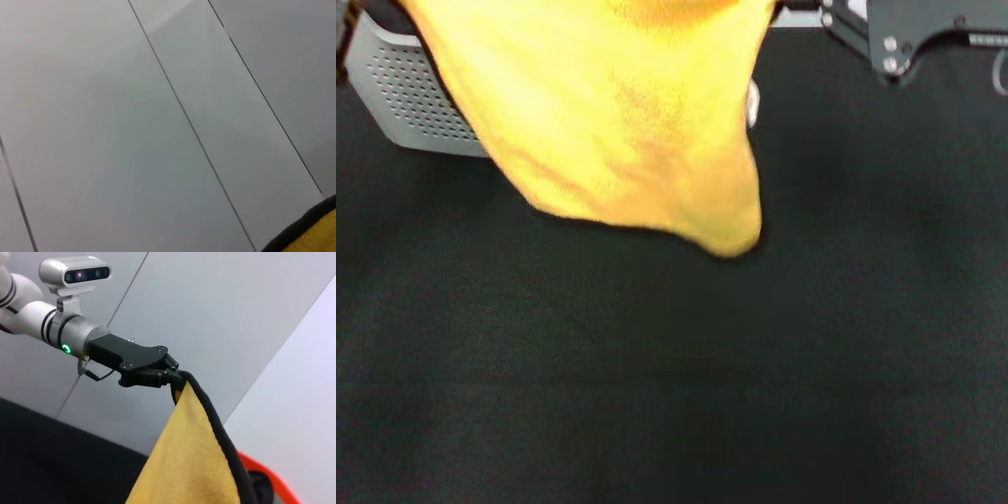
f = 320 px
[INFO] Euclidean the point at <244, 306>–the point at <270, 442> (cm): 31
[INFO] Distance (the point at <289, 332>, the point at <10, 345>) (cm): 63
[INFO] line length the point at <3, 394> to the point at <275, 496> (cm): 60
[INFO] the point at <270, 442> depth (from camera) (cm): 71
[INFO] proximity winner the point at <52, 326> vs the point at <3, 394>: point at <52, 326>
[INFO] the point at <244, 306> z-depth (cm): 73
